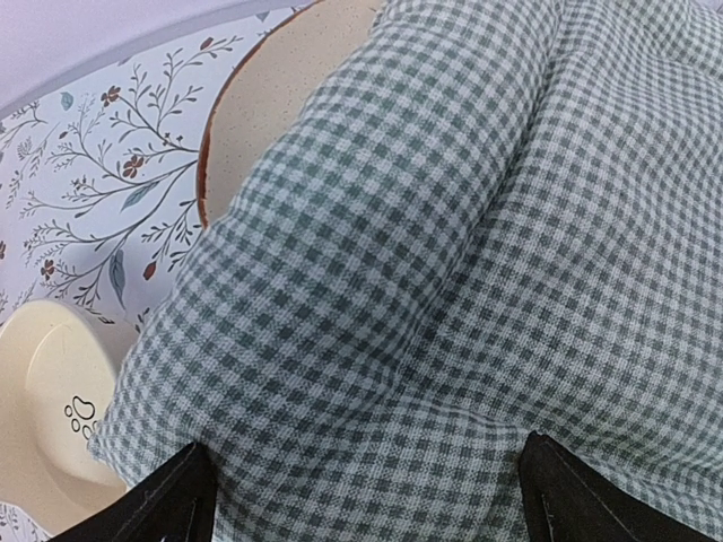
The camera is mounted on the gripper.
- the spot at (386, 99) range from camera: 10 centimeters.
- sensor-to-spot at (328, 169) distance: 10 centimeters.
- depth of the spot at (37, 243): 20 centimeters.
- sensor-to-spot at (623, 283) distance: 10 centimeters.
